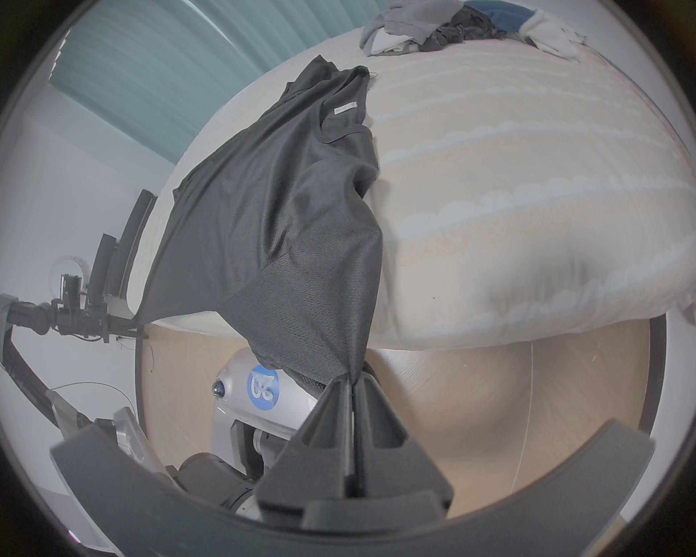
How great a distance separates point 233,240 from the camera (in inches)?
7.97

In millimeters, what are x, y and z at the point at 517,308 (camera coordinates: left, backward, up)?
(-108, -93, -19)

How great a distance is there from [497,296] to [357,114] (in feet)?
0.78

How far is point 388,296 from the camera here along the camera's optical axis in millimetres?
124

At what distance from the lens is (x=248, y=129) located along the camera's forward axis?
29.7 centimetres

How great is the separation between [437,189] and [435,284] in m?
0.07

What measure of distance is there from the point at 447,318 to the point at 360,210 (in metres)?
0.09

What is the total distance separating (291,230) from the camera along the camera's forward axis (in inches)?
6.17

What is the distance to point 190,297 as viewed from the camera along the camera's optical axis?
0.22m

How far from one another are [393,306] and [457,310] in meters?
0.04

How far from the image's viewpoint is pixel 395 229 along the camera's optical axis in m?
0.13

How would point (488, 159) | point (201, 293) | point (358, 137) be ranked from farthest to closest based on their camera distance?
point (201, 293)
point (358, 137)
point (488, 159)

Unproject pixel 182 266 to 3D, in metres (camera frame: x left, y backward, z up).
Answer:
(0.284, -0.259, 0.020)

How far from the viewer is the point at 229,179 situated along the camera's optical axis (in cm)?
26.3

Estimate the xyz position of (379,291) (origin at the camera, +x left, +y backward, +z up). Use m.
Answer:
(-0.022, -0.128, -0.009)

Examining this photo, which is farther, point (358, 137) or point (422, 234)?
point (358, 137)

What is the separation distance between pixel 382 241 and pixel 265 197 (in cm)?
15.2

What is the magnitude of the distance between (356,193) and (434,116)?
0.426 feet

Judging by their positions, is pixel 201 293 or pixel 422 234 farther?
pixel 201 293

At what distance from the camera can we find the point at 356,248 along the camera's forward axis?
121 mm

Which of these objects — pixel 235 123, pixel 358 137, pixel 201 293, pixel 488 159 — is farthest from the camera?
pixel 235 123

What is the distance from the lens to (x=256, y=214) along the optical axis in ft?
0.64

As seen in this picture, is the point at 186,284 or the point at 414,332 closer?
the point at 414,332
